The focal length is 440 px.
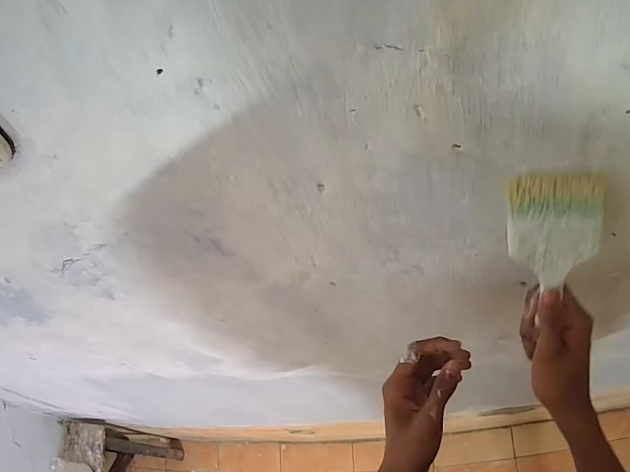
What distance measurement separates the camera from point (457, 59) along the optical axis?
195 mm

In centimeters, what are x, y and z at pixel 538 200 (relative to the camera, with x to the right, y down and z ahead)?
(14.7, -2.7, 26.4)

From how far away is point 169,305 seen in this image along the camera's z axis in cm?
46.9

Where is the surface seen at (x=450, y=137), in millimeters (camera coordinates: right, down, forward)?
(77, -60, 245)

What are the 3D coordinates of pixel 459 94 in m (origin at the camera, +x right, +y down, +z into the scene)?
(0.071, -0.077, 0.214)

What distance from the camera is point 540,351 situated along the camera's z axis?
1.028 ft

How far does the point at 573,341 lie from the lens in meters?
0.301

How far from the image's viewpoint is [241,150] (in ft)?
0.865

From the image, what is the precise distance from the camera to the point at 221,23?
0.187m

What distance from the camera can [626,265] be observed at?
13.61 inches

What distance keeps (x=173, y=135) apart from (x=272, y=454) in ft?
5.221

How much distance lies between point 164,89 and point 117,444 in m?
1.554

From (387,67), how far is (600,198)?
6.95 inches

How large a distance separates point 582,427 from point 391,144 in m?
0.298

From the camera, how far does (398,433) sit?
14.11 inches

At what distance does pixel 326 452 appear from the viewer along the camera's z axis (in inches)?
59.28

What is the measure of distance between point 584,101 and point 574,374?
23.3 cm
